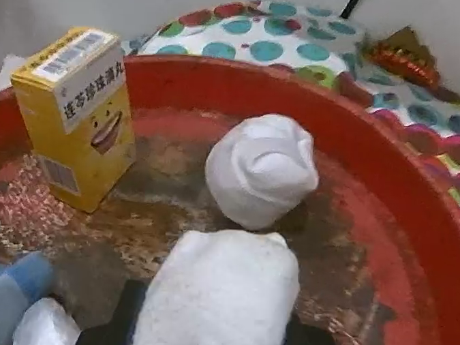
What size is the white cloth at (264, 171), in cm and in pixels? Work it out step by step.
Physical span ≈ 5.0 cm
Opposite edges: (232, 128), (292, 208)
Apparent span = sqrt((292 - 232)^2 + (208 - 128)^2) = 100 px
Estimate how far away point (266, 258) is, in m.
0.099
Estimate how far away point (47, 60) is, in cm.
17.9
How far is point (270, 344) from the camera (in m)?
0.088
